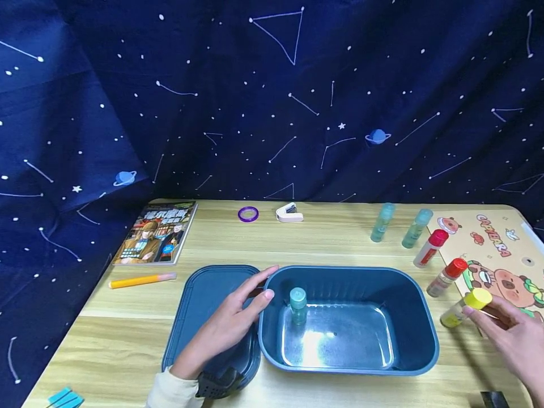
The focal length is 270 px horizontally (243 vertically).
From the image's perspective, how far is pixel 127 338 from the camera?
0.50 metres

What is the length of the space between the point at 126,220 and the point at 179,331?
33.0 cm

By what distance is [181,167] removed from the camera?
0.65 meters

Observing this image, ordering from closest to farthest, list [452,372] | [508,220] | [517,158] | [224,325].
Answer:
[224,325], [452,372], [517,158], [508,220]

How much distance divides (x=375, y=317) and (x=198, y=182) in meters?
0.52

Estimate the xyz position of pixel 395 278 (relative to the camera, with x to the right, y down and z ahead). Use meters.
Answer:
(0.205, 0.137, 0.427)

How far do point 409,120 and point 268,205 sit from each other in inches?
15.89

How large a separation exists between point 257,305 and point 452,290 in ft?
1.33

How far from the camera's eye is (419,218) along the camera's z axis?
1.719ft

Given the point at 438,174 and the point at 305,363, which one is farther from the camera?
the point at 438,174

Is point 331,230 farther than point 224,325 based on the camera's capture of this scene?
Yes

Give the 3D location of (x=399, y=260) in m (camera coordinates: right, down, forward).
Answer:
(0.284, 0.139, 0.574)

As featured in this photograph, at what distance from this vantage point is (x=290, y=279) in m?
0.47

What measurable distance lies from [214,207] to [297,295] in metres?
0.41

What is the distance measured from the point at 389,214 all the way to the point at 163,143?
48.6 centimetres

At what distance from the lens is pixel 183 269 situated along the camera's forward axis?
23.62 inches

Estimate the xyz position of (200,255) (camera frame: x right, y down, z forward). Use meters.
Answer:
(-0.164, 0.132, 0.627)

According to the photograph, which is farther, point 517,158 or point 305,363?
point 517,158

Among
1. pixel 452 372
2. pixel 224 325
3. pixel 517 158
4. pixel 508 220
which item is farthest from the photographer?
pixel 508 220

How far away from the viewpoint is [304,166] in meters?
0.62

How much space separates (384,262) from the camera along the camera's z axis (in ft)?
1.87

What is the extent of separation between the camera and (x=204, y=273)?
1.899 feet

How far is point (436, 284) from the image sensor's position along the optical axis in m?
0.49
